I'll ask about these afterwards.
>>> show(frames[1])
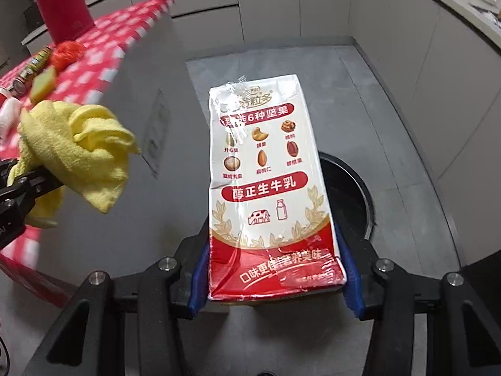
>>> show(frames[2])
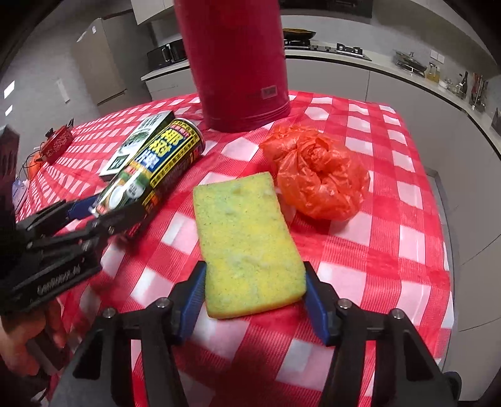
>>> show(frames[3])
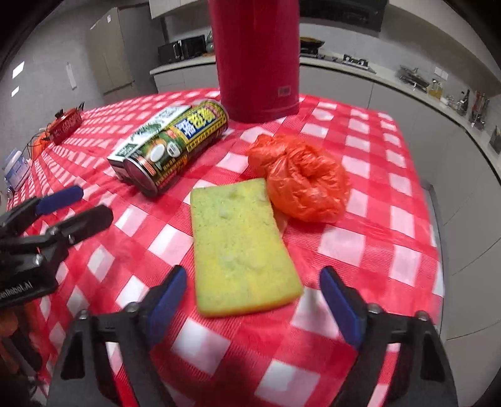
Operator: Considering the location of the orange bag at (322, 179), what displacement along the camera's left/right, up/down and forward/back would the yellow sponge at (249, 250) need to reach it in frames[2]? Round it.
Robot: 2 inches to the right / 2 inches up / 0 inches forward
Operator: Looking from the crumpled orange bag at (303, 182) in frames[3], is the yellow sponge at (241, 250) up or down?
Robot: down
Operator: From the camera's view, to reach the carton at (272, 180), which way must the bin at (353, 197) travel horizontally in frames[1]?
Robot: left
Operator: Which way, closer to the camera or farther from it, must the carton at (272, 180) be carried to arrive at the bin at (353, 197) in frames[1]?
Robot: farther
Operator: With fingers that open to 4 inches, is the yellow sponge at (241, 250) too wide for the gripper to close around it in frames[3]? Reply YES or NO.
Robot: NO
